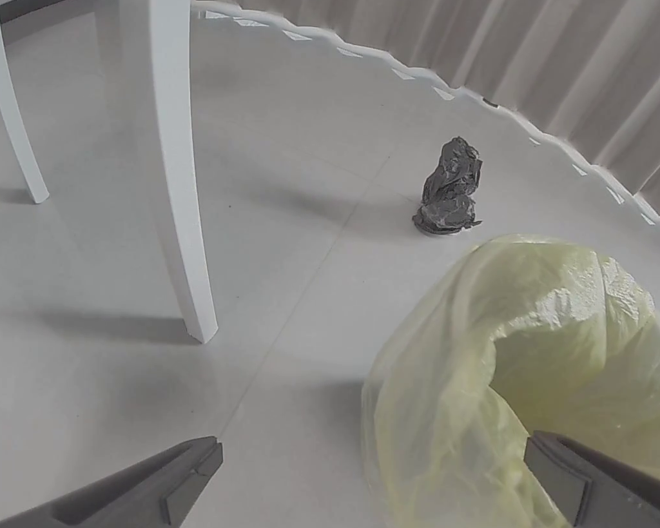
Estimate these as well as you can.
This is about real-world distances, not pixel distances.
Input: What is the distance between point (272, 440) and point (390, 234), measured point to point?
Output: About 34.7 cm.
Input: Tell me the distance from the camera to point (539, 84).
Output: Approximately 89.6 cm.
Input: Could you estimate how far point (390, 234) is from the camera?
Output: Looks like 52.7 cm.
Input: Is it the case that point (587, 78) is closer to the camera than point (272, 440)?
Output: no
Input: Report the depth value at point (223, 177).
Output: Its depth is about 53.5 cm.
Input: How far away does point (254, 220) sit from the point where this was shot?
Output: Looks like 49.1 cm.
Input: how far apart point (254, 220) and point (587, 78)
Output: Estimated: 103.3 cm.
